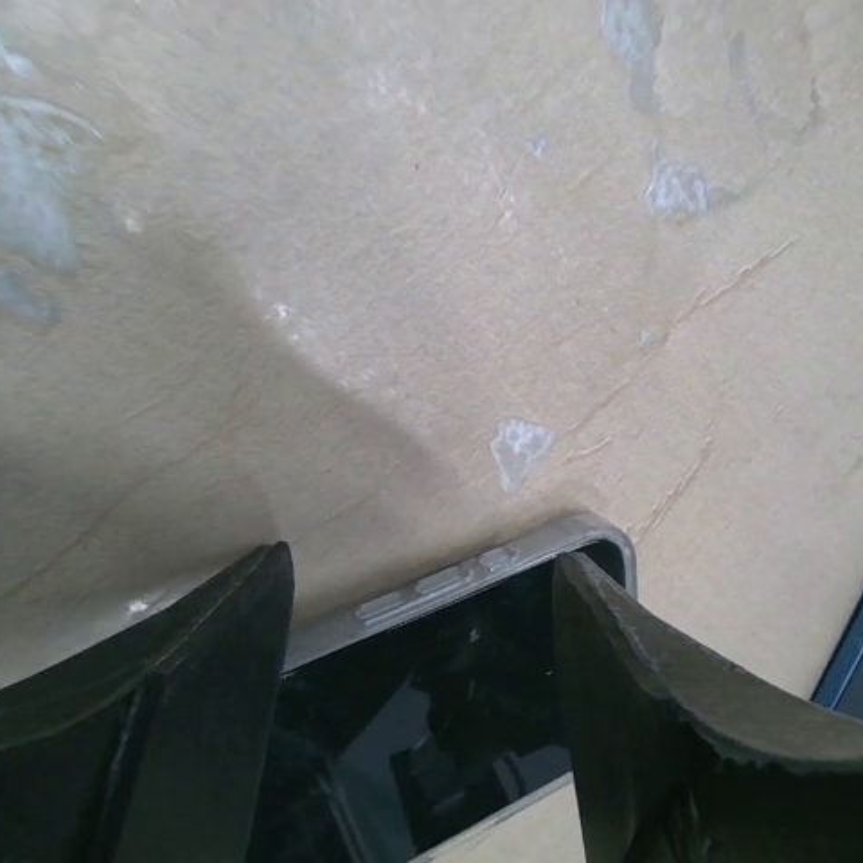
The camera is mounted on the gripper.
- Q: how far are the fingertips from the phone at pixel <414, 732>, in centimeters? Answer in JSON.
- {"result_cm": 5.2}
